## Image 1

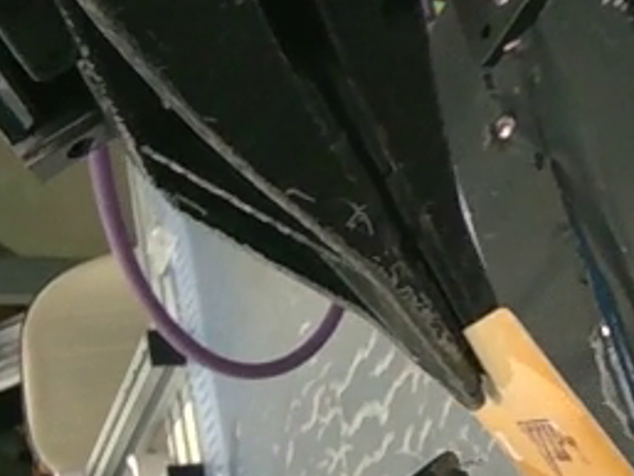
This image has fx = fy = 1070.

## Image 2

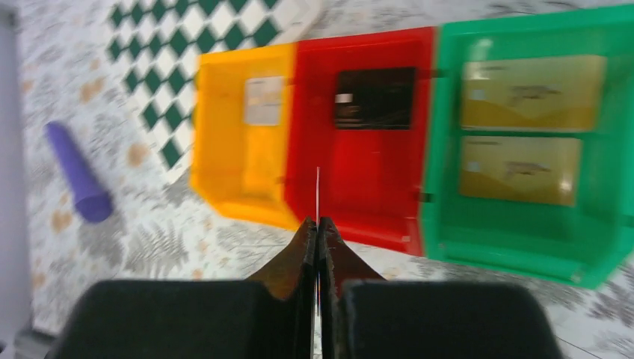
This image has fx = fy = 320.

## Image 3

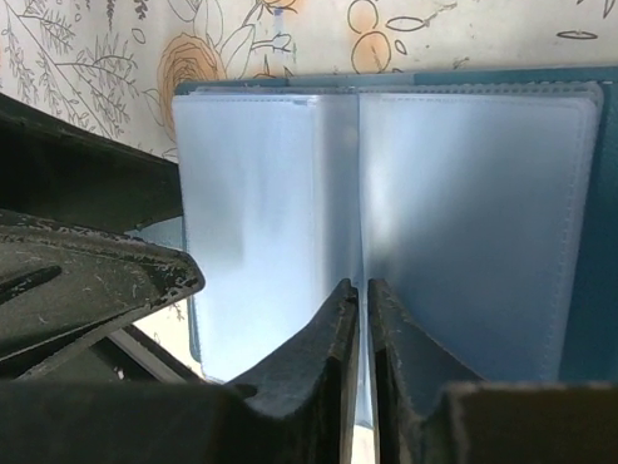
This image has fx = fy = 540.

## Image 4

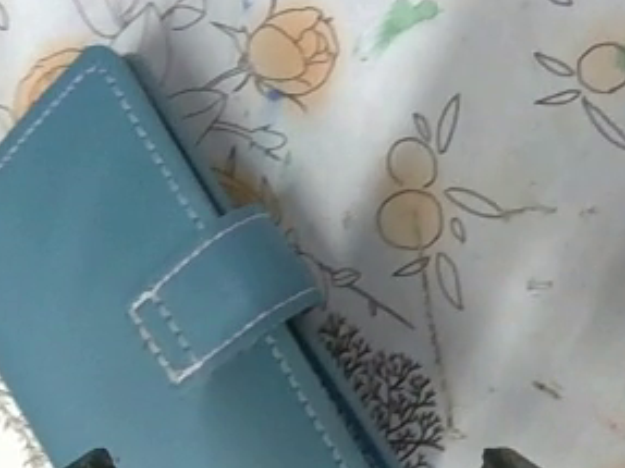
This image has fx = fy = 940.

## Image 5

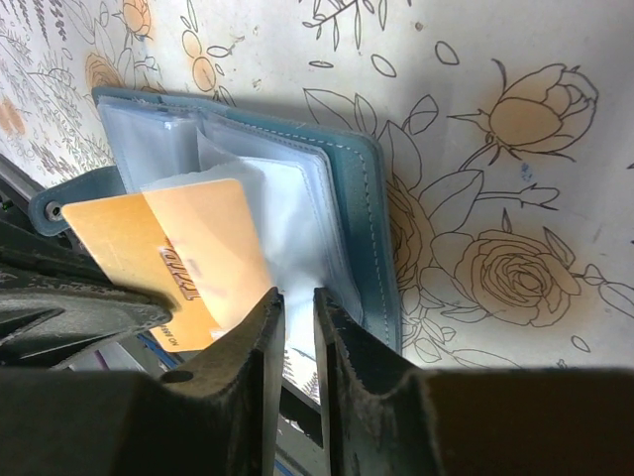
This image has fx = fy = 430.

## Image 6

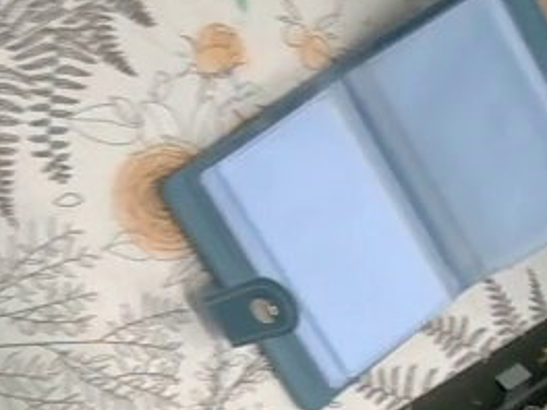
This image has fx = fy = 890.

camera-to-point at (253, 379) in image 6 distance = 33 cm
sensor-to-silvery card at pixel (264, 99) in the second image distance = 38 cm
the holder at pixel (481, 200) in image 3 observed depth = 12 cm
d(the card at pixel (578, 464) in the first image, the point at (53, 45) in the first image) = 11 cm
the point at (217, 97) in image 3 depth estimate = 16 cm
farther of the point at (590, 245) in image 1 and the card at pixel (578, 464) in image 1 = the point at (590, 245) in image 1
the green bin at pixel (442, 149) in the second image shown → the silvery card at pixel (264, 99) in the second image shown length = 23 cm
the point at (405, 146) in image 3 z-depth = 13 cm
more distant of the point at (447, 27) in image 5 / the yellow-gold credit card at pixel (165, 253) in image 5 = the yellow-gold credit card at pixel (165, 253) in image 5
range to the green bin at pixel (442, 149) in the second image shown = 23 cm
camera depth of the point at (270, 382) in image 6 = 33 cm
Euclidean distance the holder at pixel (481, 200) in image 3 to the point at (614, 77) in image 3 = 4 cm
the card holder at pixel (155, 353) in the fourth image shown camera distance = 18 cm
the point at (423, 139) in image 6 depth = 34 cm
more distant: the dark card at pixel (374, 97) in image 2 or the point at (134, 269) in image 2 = the point at (134, 269) in image 2
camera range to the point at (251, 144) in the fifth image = 13 cm
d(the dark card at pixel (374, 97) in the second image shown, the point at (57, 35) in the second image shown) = 67 cm
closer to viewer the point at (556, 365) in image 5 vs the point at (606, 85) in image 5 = the point at (606, 85) in image 5
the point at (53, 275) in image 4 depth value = 19 cm
